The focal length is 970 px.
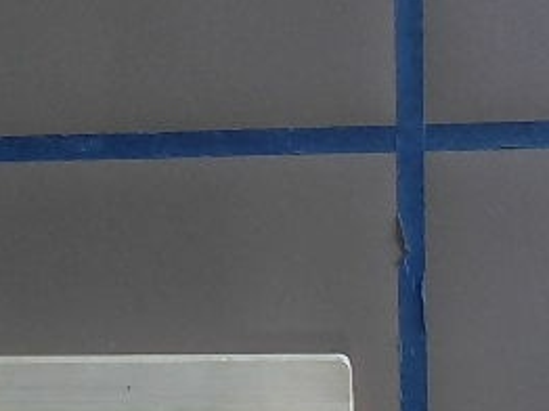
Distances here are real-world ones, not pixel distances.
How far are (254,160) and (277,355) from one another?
0.07 meters

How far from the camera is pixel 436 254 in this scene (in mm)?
364

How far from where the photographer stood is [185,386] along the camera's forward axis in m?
0.35

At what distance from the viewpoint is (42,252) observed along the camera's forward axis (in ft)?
1.22

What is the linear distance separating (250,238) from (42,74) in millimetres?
103

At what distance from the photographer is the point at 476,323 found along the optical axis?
0.36 m

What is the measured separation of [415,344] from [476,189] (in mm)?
62

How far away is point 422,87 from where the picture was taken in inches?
14.42

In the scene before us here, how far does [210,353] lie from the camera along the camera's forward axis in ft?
1.21

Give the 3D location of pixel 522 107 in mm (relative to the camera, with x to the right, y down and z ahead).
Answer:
(92, -36, 364)

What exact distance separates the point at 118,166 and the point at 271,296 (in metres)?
0.08

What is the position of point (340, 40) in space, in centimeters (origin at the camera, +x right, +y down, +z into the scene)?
(2.5, -6.2, 36.9)

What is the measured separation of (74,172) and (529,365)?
7.35 inches

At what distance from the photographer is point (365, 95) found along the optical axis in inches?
14.47

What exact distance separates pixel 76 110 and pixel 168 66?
0.130 feet

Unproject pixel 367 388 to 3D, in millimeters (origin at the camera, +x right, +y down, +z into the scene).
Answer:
(35, 69, 363)

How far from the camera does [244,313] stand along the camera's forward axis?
0.37 meters

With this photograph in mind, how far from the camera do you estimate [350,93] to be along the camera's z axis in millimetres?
368
